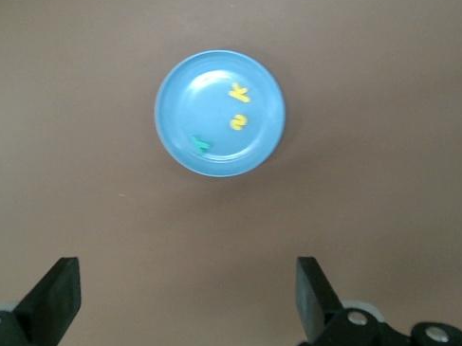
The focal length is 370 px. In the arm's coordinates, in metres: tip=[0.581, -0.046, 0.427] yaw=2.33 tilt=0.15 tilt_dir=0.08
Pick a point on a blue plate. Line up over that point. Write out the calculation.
Blue plate: at (191, 98)
Where the gripper would land: (231, 111)
Offset right in the image ~ -0.064 m
Offset up in the image ~ 0.022 m
Image right, in the arm's axes = (cos(yaw), sin(yaw)) = (cos(2.33), sin(2.33)) = (-0.688, 0.725)
Image up, in the arm's axes = (-sin(yaw), cos(yaw)) = (-0.725, -0.688)
Move = offset right * image right + offset up * image up = -0.064 * (-0.688, 0.725) + 0.022 * (-0.725, -0.688) = (0.028, -0.062) m
Goal = tip + move = (0.581, -0.046) + (0.028, -0.062) = (0.609, -0.108) m
Distance to move = sqrt(0.028**2 + (-0.062)**2) = 0.068 m
Lined up before moving (within 0.02 m)? 0.068 >= 0.02, so no
